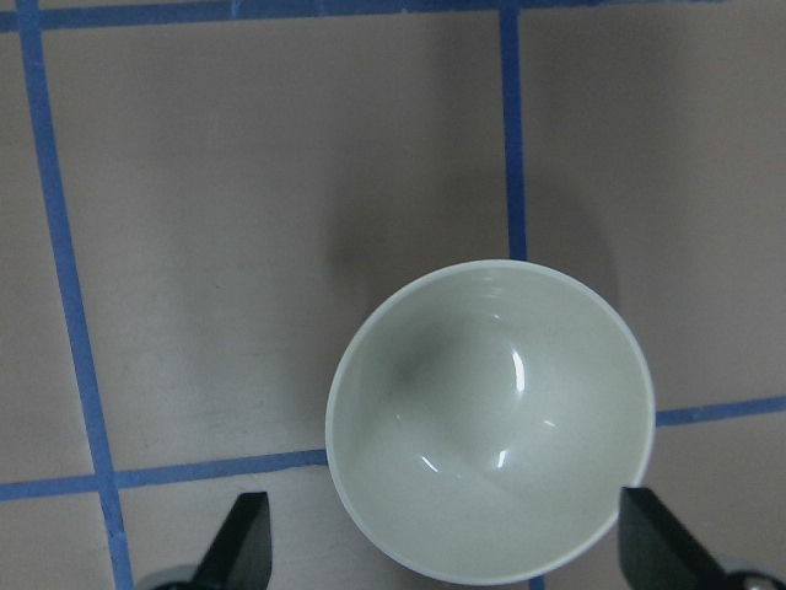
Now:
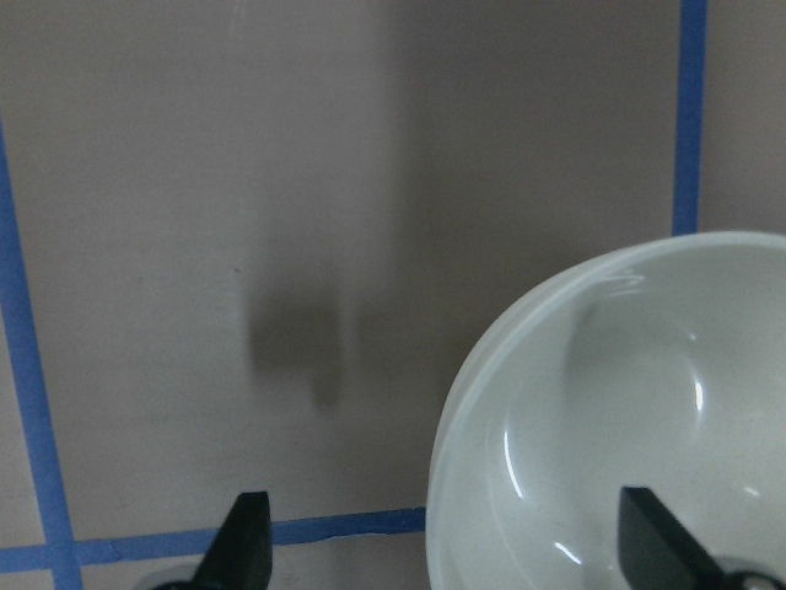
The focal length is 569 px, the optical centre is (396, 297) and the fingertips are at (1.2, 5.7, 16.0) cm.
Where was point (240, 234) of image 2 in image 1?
[218, 262]
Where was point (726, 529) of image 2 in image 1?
[534, 450]
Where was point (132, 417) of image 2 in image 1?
[151, 386]
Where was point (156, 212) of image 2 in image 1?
[163, 250]
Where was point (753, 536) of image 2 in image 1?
[549, 453]
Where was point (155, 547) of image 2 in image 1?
[167, 475]
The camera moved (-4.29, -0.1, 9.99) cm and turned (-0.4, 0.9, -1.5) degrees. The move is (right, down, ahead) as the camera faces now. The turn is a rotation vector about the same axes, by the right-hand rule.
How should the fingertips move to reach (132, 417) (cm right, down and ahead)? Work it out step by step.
Match in image 1: (151, 386)
Lens distortion: small
Without the rotation = (151, 386) rotated by (0.4, -0.9, 1.5) degrees = (138, 376)
Parallax in y = 376 - 417 = -41 px
Pixels from centre = 376 - 297 = 79 px
Depth = (focal length · move down - pixels from centre · move ahead) / parallax = (569 · (-0.1) - 79 · 9.99) / (-41) = (-56.9 - 789.21) / (-41) = -846.11 / (-41) = 20.6 cm
Right of the camera = (x - centre x) · depth / focal length = (132 - 396) · 20.6 / 569 = -9.6 cm
Down from the camera = (y - centre y) · depth / focal length = (417 - 297) · 20.6 / 569 = 4.3 cm
From the fingertips = (right, down, depth) - fingertips = (-9.6, 4.3, 20.6) - (1.2, 5.7, 16.0) = (-10.8, -1.4, 4.6) cm
Would the fingertips close on that exact spot? no
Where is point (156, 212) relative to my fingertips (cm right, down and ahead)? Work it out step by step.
Match in image 1: (163, 250)
Lens distortion: small
Without the rotation = (163, 250) rotated by (0.4, -0.9, 1.5) degrees = (154, 239)
Parallax in y = 239 - 212 = 27 px
Pixels from centre = 239 - 297 = -58 px
Depth = (focal length · move down - pixels from centre · move ahead) / parallax = (569 · (-0.1) - (-58) · 9.99) / 27 = (-56.9 - (-579.42)) / 27 = 522.52 / 27 = 19.4 cm
Right of the camera = (x - centre x) · depth / focal length = (156 - 396) · 19.4 / 569 = -8.2 cm
Down from the camera = (y - centre y) · depth / focal length = (212 - 297) · 19.4 / 569 = -2.9 cm
From the fingertips = (right, down, depth) - fingertips = (-8.2, -2.9, 19.4) - (1.2, 5.7, 16.0) = (-9.4, -8.6, 3.4) cm
Would the fingertips close on that exact spot? no
